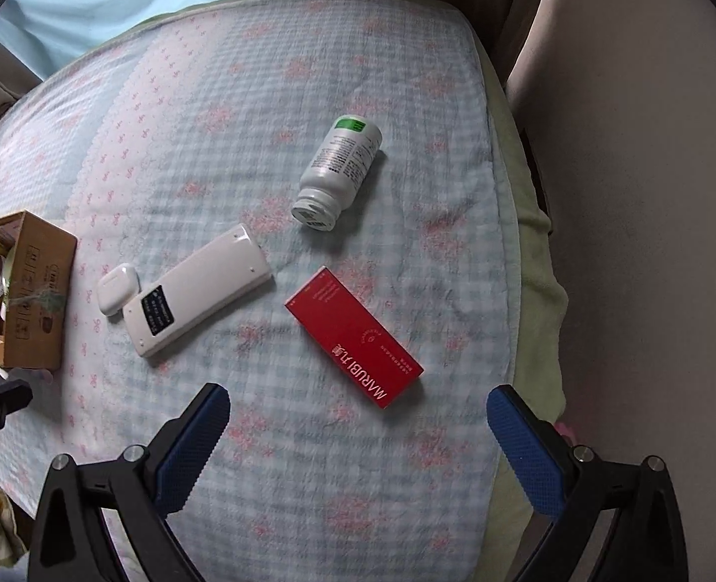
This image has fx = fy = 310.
Operator: quick q: the spot at pixel <516, 182> under 40 cm from the cam?
Robot: yes
Operator: How far does the camera sit from the spot at pixel <412, 209>? No need to be exact.
Robot: It's 26 cm away.
Operator: Say the depth of the spot at pixel <457, 298>. No need to be exact.
Robot: I'd estimate 24 cm.
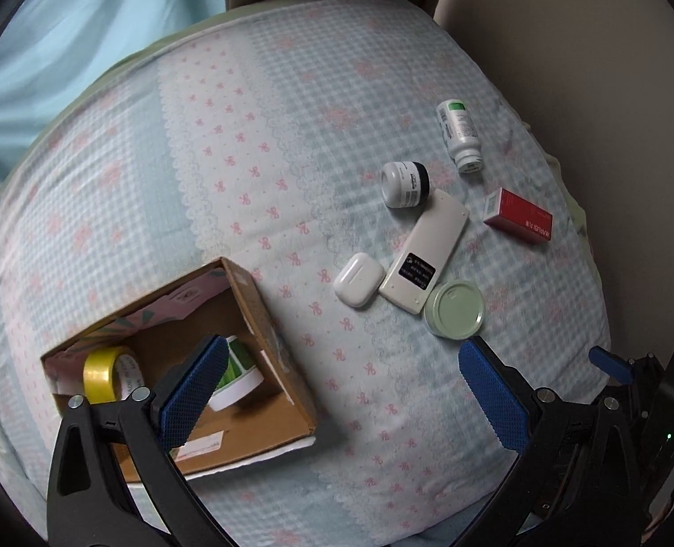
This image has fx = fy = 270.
Operator: quick q: the spot at pixel <456, 474> under 56 cm from the cam?
Robot: yes
Operator: How far does the camera sit from the spot at pixel <182, 230>? No need to be exact.
Robot: It's 30 cm away.
Operator: Say the depth of the spot at pixel <281, 114>. No need to be exact.
Robot: I'd estimate 32 cm.
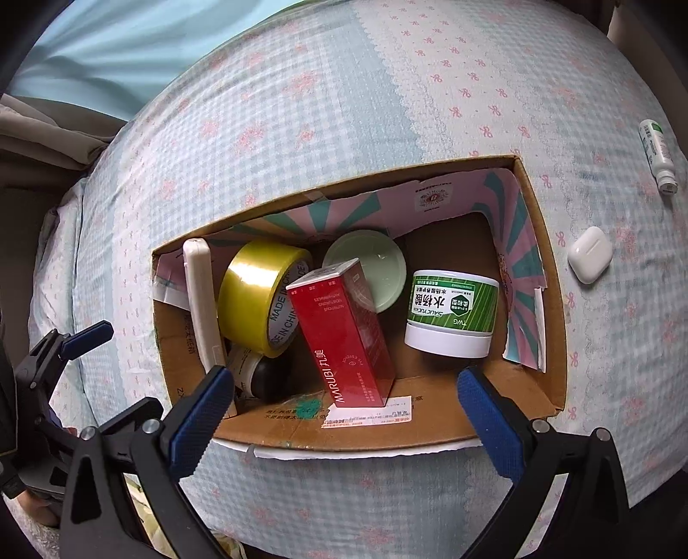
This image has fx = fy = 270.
Operator: quick q: the spot at pixel <153, 195> under 50 cm from the cam?
Robot: yes
Operator: How far does the camera sit from the spot at pixel <169, 213>? No need to be exact.
Robot: It's 32 cm away.
Operator: Say the depth of the spot at pixel <269, 272>. No need to be exact.
Robot: I'd estimate 18 cm.
